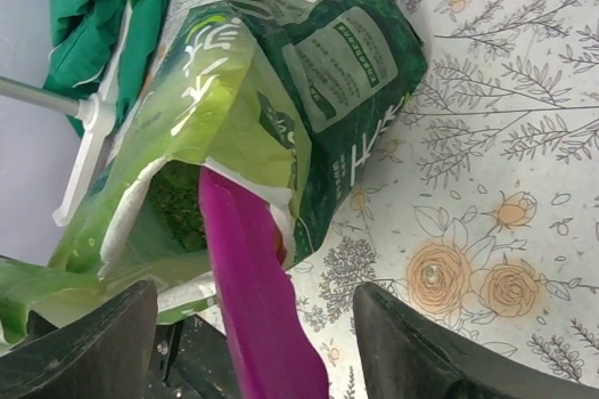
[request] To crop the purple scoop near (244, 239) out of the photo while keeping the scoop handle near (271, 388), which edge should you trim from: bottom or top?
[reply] top
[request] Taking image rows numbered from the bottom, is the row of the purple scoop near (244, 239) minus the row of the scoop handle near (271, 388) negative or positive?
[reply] positive
